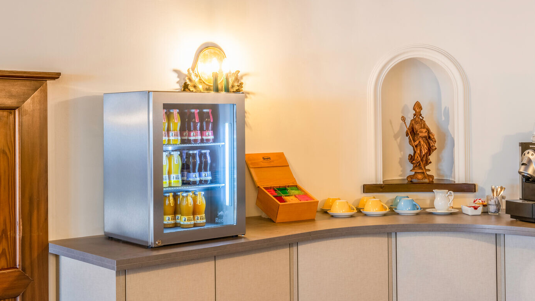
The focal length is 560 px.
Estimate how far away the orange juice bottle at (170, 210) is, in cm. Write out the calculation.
Opposite edges: (169, 192), (169, 227)
Real span ≈ 17.2 cm
Span in pixels = 227 - 192 = 35 px
Distance = focal length × real span / span in pixels = 560 × 17.2 / 35 = 275.2 cm
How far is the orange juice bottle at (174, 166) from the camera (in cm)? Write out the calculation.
Opposite edges: (175, 150), (175, 186)
Real span ≈ 17.7 cm
Span in pixels = 186 - 150 = 36 px
Distance = focal length × real span / span in pixels = 560 × 17.7 / 36 = 275.3 cm
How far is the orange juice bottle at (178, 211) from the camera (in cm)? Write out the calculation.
Opposite edges: (181, 191), (176, 226)
Real span ≈ 17.6 cm
Span in pixels = √((181 - 176)² + (226 - 191)²) = 35 px
Distance = focal length × real span / span in pixels = 560 × 17.6 / 35 = 281.6 cm
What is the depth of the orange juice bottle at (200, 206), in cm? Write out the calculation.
Opposite edges: (199, 191), (199, 226)
Real span ≈ 17.5 cm
Span in pixels = 226 - 191 = 35 px
Distance = focal length × real span / span in pixels = 560 × 17.5 / 35 = 280.0 cm
